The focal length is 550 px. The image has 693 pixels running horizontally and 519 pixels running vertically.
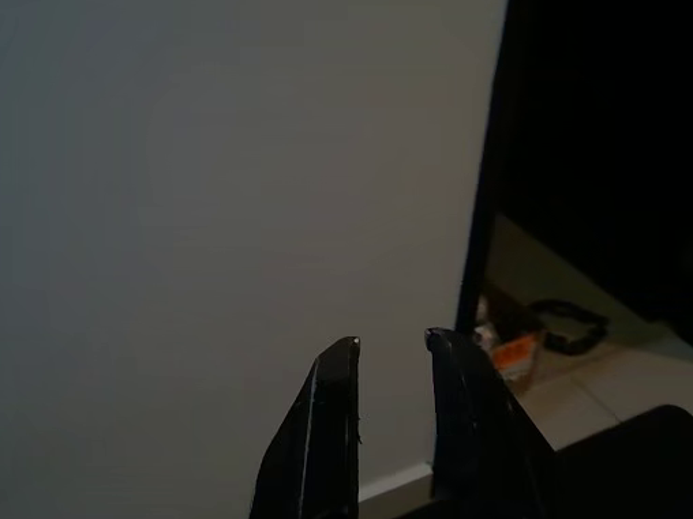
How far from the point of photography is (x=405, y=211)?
61.6 cm

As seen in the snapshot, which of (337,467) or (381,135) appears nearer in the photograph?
(337,467)

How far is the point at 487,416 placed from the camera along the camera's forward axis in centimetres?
8.0

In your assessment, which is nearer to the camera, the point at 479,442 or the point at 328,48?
the point at 479,442

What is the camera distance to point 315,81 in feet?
1.62

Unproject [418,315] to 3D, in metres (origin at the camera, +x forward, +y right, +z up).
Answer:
(0.707, 0.092, -0.071)

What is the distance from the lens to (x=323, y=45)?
47.8 cm

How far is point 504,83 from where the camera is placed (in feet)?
1.87

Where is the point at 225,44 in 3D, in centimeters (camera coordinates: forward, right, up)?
(44.7, -9.8, 17.5)

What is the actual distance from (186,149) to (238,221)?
9.0cm

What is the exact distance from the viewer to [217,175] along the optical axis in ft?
1.66

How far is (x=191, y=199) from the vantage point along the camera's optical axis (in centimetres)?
50.9

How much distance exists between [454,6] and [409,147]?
0.14 metres

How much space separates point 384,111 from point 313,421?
48.9 centimetres

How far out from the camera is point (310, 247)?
0.59 metres

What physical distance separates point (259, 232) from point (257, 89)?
0.14 m

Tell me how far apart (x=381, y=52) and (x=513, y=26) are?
0.455 ft

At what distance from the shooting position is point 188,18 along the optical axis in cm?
42.5

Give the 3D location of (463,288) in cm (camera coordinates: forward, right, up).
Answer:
(71.4, 15.1, -3.7)

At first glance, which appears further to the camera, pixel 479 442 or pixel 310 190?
pixel 310 190
